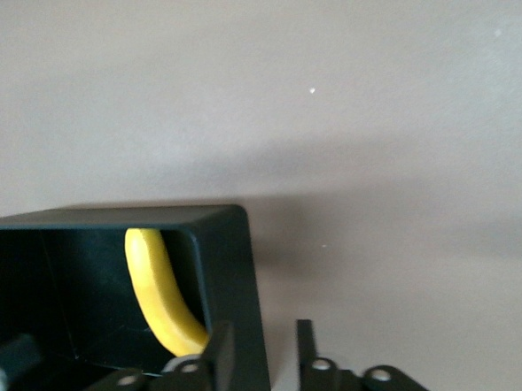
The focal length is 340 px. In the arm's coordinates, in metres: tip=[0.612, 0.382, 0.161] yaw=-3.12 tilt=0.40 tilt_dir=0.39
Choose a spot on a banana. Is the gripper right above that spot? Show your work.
Banana: pixel (178, 331)
Spot straight below the gripper: (337, 237)
Gap right in the image ~ -0.154 m
Gap up in the image ~ -0.108 m
Image right, in the arm's axes = (cos(yaw), sin(yaw)) = (cos(-3.12), sin(-3.12)) = (-1.000, -0.022)
Image up, in the arm's axes = (-sin(yaw), cos(yaw)) = (0.022, -1.000)
Move = gap right * image right + gap up * image up = -0.154 * (-1.000, -0.022) + (-0.108) * (0.022, -1.000) = (0.152, 0.111) m
New position = tip + move = (0.612, 0.382) + (0.152, 0.111) = (0.764, 0.493) m
Distance to move = sqrt(0.152**2 + 0.111**2) = 0.188 m
Lined up (within 0.02 m)? 0.188 >= 0.02, so no
